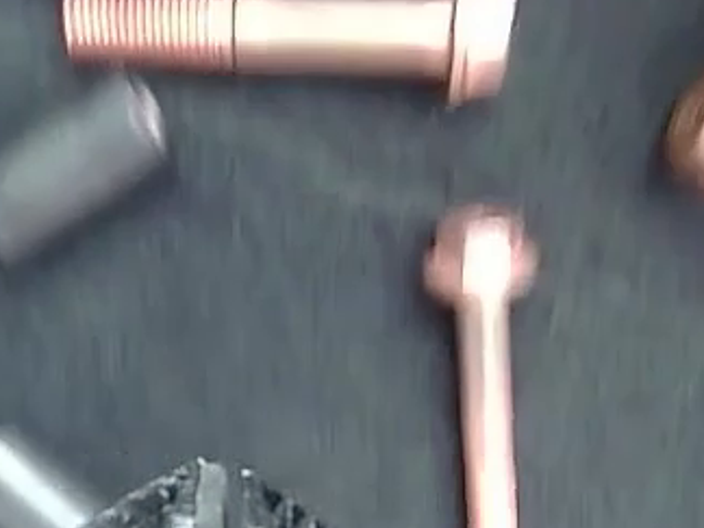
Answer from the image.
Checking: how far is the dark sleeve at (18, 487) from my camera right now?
The camera is 18.0 centimeters from the dark sleeve at (18, 487).
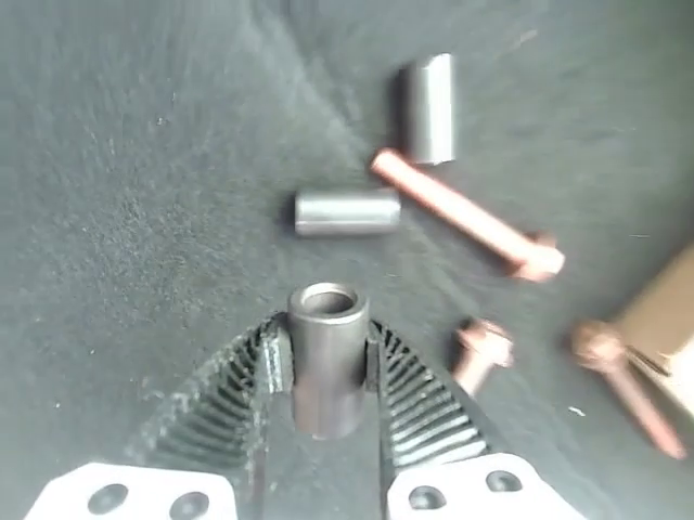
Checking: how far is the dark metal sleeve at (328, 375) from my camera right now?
The camera is 12.2 centimeters from the dark metal sleeve at (328, 375).
